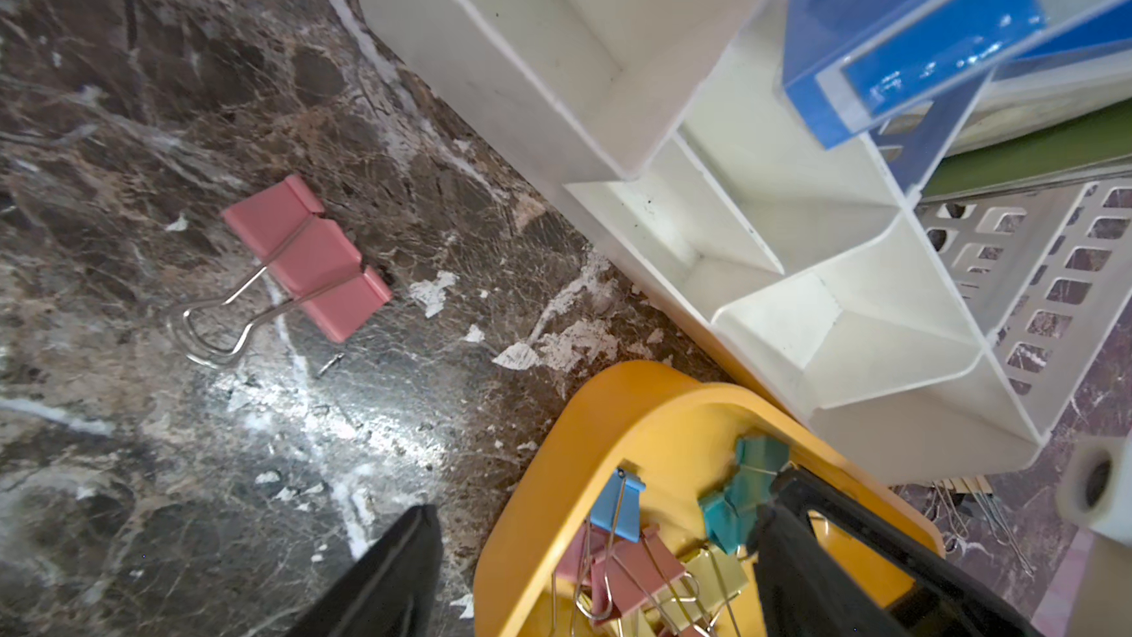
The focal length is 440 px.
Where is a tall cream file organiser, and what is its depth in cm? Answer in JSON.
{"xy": [565, 9], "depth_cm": 17.3}
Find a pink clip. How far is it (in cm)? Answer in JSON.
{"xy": [300, 244], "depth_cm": 14.5}
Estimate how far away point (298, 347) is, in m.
0.16
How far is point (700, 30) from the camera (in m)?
0.13
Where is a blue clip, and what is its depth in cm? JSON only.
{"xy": [620, 493], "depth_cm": 20.8}
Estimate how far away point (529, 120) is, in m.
0.11
